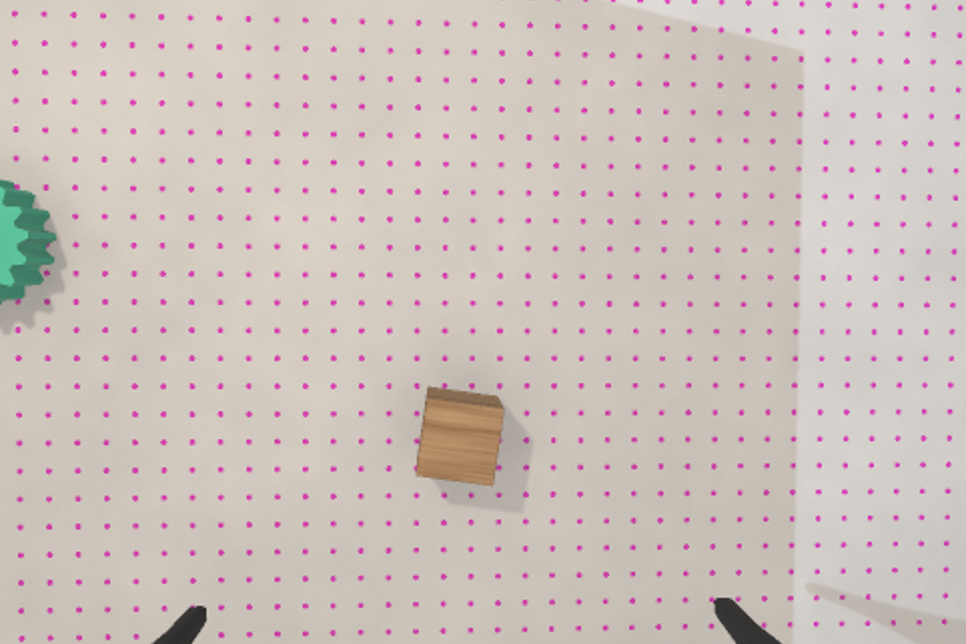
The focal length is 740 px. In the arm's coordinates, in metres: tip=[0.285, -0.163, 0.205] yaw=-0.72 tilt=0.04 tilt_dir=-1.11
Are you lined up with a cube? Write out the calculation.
Cube: pixel (459, 436)
Going straight down, the gripper lands at: (446, 435)
Gap right in the picture ≈ 0.006 m
Gap up in the picture ≈ 0.000 m
Picture right, in the arm's axes = (cos(yaw), sin(yaw)) = (cos(-0.72), sin(-0.72)) = (0.752, -0.659)
Picture up, in the arm's axes = (-sin(yaw), cos(yaw)) = (0.659, 0.752)
Move = gap right * picture right + gap up * picture up = 0.006 * (0.752, -0.659) + 0.000 * (0.659, 0.752) = (0.005, -0.004) m
New position = tip + move = (0.285, -0.163) + (0.005, -0.004) = (0.290, -0.167) m
Distance to move = sqrt(0.005^2 + (-0.004)^2) = 0.006 m
Lined up (within 0.02 m)? 0.006 < 0.02, so yes
